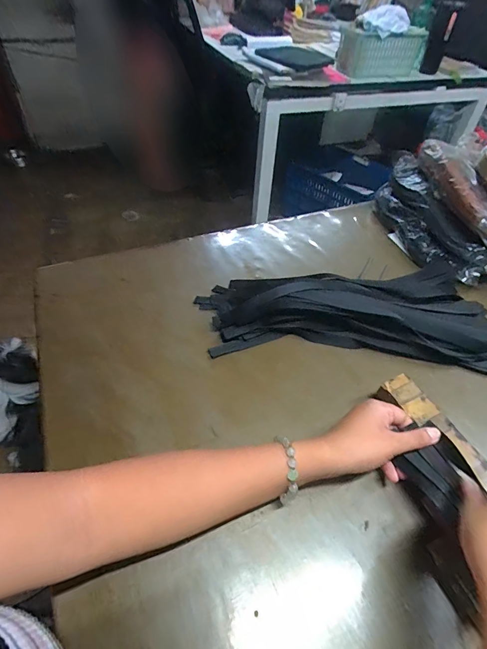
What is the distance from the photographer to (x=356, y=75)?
1296 mm

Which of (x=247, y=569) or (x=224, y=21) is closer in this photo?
(x=247, y=569)

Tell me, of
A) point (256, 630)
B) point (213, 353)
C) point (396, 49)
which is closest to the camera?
point (256, 630)

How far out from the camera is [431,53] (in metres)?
1.360

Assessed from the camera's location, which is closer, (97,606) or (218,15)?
(97,606)

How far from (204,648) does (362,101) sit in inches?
61.91

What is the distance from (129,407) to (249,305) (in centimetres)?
19.6

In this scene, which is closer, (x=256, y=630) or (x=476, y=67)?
(x=256, y=630)

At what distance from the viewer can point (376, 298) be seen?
498mm

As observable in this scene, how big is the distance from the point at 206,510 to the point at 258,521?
8.5 centimetres

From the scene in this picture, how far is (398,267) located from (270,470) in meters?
0.463

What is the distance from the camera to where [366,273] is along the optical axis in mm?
607

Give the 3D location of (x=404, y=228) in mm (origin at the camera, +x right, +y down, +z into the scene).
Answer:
(292, -174, 651)

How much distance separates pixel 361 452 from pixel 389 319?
0.199 metres

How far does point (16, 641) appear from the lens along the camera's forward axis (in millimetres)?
201

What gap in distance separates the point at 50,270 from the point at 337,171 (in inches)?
72.29

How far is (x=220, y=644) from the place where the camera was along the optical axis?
294 mm

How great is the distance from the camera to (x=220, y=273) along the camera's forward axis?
0.572 m

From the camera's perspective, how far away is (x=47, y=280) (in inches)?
22.76

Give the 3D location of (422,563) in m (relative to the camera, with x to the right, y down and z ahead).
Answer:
(0.167, 0.223, 0.335)

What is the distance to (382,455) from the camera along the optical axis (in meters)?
0.345

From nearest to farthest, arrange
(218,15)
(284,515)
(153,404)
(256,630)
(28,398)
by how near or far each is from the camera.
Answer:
(256,630), (284,515), (153,404), (28,398), (218,15)

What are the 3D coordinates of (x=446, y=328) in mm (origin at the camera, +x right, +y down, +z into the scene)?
(276, 5, 489)
